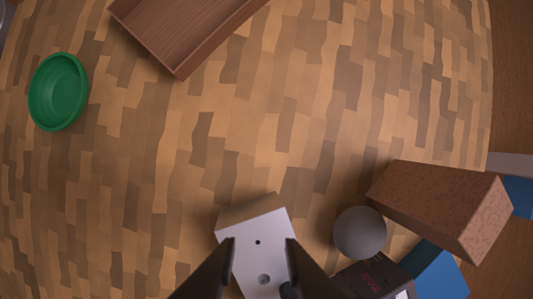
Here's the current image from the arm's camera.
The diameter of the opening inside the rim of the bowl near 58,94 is 7.9 cm.
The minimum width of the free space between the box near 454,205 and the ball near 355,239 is 0.7 cm.
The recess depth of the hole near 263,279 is 0.9 cm.
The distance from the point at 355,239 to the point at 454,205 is 10.0 cm.
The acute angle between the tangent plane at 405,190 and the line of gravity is 0°.
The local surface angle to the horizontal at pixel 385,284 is 90°.
